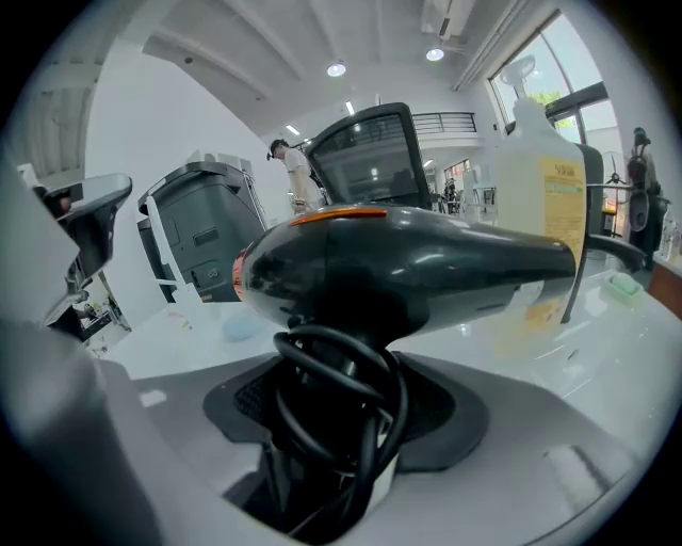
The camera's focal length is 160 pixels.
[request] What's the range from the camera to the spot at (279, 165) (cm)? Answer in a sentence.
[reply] Seen from the camera, the spot at (279, 165) lies at a depth of 307.0 centimeters.
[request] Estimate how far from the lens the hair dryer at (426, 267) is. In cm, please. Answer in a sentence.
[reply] From the lens, the hair dryer at (426, 267) is about 6.9 centimeters away.
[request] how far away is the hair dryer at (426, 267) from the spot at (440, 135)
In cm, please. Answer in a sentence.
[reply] The direct distance between the spot at (440, 135) and the hair dryer at (426, 267) works out to 645.1 centimeters.
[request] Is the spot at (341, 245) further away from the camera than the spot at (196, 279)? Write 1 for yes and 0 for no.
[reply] 0
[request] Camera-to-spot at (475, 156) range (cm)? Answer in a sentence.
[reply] The distance from the camera to the spot at (475, 156) is 377.3 centimeters.
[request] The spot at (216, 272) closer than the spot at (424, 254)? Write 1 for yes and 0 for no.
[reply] 0
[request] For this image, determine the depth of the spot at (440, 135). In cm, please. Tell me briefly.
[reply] The spot at (440, 135) is at a depth of 373.4 centimeters.
